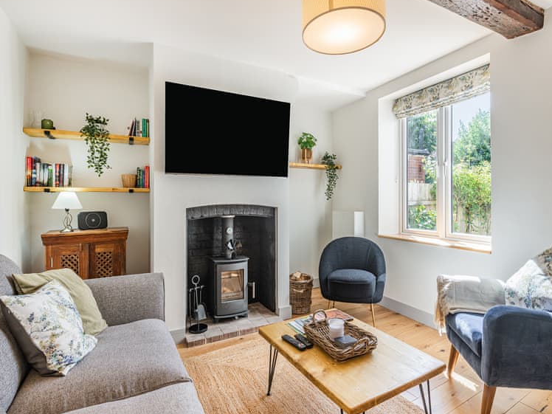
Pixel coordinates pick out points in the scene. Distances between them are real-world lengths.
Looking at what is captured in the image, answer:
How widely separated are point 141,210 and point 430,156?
313 cm

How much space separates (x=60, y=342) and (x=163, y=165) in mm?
1606

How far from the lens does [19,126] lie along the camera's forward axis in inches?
103

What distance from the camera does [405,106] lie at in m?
3.36

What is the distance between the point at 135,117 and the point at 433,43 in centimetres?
297

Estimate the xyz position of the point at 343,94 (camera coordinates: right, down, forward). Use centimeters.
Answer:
(82, -135, 362)

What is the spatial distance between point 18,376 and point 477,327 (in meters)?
2.27

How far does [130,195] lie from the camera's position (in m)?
3.25

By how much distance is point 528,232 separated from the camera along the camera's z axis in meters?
2.19

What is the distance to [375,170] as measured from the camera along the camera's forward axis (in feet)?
11.6

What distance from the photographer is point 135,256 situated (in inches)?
128

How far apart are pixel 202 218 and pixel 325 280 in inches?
53.6

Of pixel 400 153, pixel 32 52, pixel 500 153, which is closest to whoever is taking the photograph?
pixel 500 153

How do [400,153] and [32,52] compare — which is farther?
[400,153]

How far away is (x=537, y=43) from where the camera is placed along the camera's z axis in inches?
82.7

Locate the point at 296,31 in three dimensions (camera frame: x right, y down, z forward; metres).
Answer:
(0.16, -1.39, 2.38)

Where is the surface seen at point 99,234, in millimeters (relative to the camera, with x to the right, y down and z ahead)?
(-1576, 242, 2817)

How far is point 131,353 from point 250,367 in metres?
1.04

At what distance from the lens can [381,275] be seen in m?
3.01

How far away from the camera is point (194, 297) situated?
3.24 meters

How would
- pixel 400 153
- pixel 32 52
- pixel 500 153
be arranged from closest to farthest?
pixel 500 153
pixel 32 52
pixel 400 153

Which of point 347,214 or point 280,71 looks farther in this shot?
point 347,214
